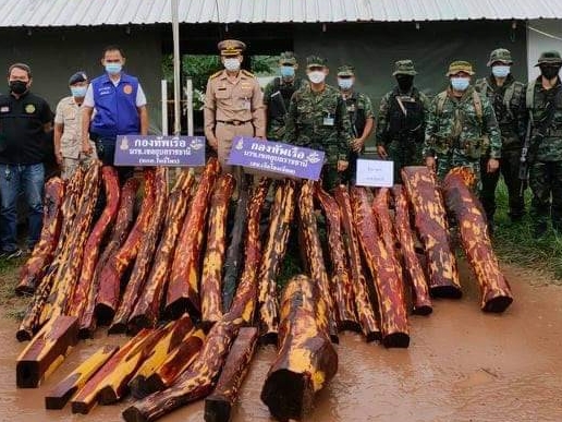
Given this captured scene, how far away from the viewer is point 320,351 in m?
3.76

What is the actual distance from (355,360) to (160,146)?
9.76ft

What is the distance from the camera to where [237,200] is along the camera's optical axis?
256 inches

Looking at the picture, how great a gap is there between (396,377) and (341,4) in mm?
8168

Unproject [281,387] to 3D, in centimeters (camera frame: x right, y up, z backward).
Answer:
(0, -97, -355)

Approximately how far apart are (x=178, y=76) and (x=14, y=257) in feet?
9.50

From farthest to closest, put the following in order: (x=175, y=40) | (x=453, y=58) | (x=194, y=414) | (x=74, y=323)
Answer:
(x=453, y=58) → (x=175, y=40) → (x=74, y=323) → (x=194, y=414)

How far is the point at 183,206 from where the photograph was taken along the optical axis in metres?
6.01

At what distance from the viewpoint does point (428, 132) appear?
6.99 metres

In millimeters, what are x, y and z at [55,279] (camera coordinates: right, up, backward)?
(-1877, -571, -5462)

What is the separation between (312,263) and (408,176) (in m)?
1.52

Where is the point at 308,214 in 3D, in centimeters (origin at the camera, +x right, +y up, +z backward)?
(26, -3, -599)

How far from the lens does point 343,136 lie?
7.08 meters

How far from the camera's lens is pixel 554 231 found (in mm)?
6694

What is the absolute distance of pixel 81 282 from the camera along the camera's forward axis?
5.35 meters

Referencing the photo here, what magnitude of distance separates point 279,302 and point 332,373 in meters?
1.37

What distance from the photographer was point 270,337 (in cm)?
471

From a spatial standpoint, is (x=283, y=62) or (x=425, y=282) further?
(x=283, y=62)

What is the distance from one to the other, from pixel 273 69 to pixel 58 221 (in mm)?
16052

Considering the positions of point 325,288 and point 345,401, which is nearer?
point 345,401

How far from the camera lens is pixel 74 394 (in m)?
3.93

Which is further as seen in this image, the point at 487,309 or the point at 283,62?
the point at 283,62

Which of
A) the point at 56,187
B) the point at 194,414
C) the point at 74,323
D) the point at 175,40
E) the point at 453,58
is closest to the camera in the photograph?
the point at 194,414
